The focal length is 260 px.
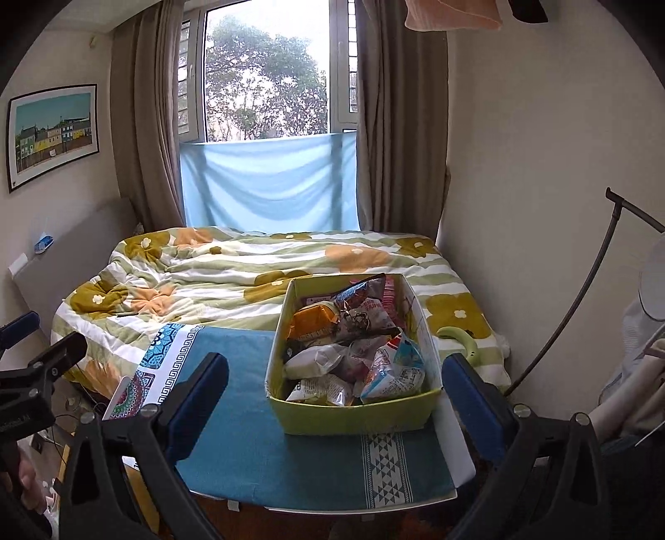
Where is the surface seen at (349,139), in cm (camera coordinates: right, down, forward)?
(10.0, -84.9, 134.6)

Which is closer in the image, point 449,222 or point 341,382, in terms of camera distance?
point 341,382

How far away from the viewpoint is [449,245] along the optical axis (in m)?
1.30

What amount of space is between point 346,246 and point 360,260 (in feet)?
0.36

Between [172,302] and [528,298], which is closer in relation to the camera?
[528,298]

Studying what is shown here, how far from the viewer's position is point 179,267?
108.1 cm

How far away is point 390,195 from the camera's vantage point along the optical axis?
1375mm

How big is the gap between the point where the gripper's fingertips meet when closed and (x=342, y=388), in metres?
0.24

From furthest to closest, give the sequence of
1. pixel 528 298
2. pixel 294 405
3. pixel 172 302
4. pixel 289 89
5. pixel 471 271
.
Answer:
1. pixel 289 89
2. pixel 471 271
3. pixel 172 302
4. pixel 528 298
5. pixel 294 405

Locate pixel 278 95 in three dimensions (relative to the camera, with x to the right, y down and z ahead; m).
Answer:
(-0.332, -1.143, 1.227)

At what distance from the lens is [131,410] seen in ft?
1.12

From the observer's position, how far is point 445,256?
1.35 metres

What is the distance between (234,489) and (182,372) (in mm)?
274

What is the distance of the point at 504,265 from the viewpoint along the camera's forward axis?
81.0 centimetres

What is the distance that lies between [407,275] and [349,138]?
912 millimetres

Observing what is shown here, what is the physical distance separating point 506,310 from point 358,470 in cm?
81.7

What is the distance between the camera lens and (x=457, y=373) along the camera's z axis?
96 mm

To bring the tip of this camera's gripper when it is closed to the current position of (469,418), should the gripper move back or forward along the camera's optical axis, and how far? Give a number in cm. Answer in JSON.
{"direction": "back", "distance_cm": 4.9}

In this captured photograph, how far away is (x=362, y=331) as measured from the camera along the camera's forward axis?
1.221ft

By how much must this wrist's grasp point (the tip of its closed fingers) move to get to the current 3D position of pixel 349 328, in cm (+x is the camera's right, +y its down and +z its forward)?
(2.5, 3.4, 25.0)

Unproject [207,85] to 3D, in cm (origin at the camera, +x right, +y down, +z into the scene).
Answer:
(-80.5, -126.7, 112.7)

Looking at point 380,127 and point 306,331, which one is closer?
point 306,331

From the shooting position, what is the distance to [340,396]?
1.078ft

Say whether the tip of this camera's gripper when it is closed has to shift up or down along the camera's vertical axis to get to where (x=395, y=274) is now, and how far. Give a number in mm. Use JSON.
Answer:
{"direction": "up", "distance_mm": 53}

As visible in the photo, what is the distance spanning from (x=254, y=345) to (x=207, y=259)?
29.50 inches

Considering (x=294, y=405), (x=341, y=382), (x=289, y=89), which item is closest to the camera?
(x=294, y=405)

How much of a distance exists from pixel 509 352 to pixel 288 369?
81.6 cm
